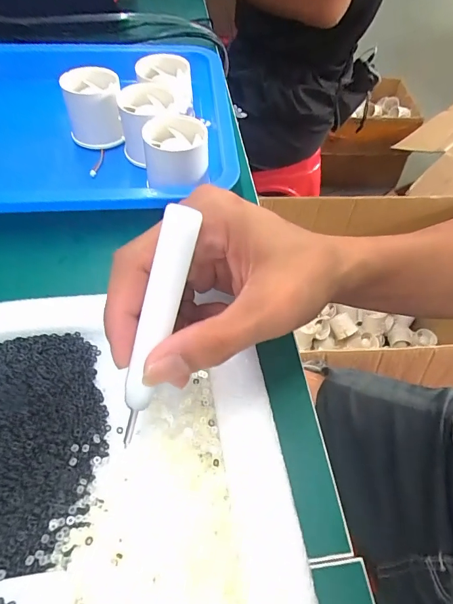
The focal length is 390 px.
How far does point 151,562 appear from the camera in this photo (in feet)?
0.584

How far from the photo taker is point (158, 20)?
19.79 inches

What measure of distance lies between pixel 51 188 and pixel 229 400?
1.637ft

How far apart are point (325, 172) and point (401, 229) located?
72.8cm

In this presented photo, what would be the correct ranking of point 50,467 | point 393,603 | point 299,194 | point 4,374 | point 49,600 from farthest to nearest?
point 299,194
point 393,603
point 4,374
point 50,467
point 49,600

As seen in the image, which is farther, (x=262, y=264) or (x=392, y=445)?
(x=392, y=445)

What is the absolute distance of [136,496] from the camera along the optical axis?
0.191 meters

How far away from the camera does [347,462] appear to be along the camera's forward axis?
16.53 inches

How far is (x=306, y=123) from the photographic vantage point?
0.770 meters

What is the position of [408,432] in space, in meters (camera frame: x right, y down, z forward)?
(0.191, 0.137, 0.414)

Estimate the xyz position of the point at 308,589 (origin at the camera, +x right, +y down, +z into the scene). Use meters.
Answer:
(0.034, 0.118, 0.162)

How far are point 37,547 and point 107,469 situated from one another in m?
0.042

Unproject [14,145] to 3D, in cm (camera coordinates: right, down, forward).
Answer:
(-28.0, -20.7, 52.3)

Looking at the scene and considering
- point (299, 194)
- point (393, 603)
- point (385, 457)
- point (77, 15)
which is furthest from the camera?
point (299, 194)

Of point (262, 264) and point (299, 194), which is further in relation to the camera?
point (299, 194)

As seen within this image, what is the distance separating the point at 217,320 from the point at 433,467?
0.338 metres

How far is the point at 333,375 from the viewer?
492mm

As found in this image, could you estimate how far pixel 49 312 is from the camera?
0.774ft

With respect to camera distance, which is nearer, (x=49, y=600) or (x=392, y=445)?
(x=49, y=600)

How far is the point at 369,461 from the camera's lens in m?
0.415

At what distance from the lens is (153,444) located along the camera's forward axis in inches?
8.21

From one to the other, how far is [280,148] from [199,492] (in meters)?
0.739
